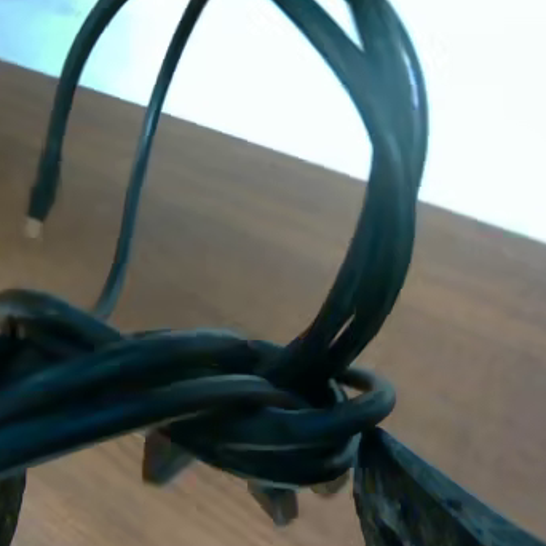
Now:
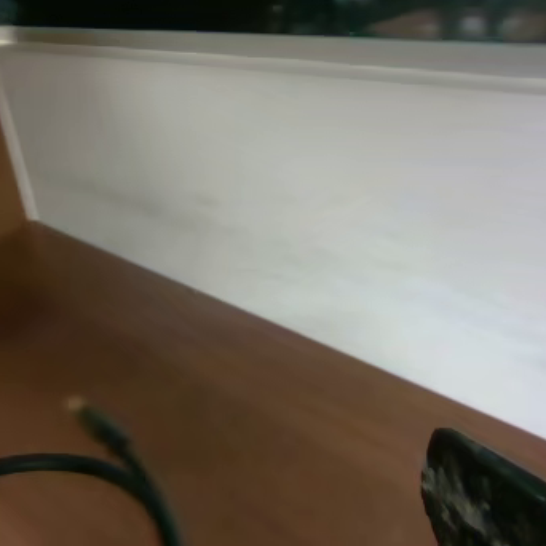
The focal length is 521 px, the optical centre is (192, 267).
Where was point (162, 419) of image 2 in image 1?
[98, 230]
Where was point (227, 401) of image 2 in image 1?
[165, 206]
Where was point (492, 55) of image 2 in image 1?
out of view
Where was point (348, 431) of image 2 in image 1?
[290, 223]
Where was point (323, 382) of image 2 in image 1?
[263, 179]
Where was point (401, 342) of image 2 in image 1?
[343, 129]
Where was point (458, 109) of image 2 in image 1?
out of view
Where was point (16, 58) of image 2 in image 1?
out of view
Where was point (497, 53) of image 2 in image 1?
out of view
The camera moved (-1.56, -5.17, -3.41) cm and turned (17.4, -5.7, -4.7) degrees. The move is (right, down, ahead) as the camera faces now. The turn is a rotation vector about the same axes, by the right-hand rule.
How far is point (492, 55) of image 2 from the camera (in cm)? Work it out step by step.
Same point in image 1: out of view, so can't triangulate
Depth ≈ 46.3 cm
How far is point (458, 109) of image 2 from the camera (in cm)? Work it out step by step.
Same point in image 1: out of view, so can't triangulate
Depth ≈ 47.7 cm
